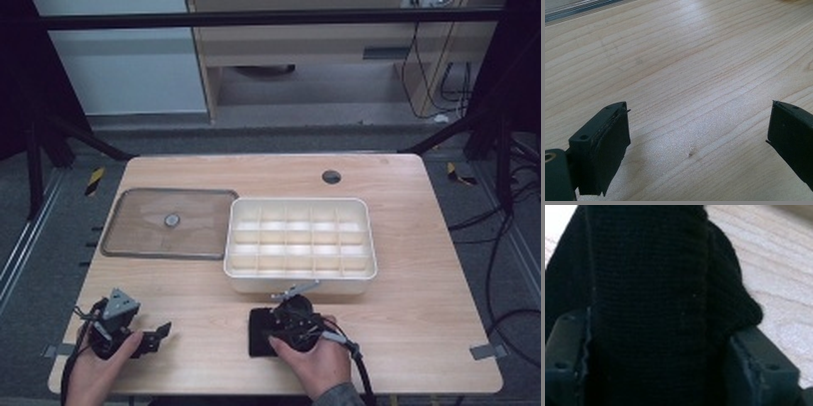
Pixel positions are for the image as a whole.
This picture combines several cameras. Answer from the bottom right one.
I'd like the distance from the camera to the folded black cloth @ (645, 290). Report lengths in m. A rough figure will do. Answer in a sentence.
The camera is separated from the folded black cloth @ (645, 290) by 0.07 m.
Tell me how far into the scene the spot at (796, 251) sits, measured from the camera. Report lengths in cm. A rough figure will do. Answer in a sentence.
Looking through the camera, the spot at (796, 251) is about 13 cm away.
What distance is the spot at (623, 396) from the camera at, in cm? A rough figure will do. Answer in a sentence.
The distance between the lens and the spot at (623, 396) is 8 cm.
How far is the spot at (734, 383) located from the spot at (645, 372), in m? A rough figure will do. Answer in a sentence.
A straight line from the spot at (734, 383) to the spot at (645, 372) would be 0.02 m long.
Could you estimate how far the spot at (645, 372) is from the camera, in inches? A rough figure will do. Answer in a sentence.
The z-distance from the camera to the spot at (645, 372) is 3 in.
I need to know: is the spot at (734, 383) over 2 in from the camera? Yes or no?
Yes
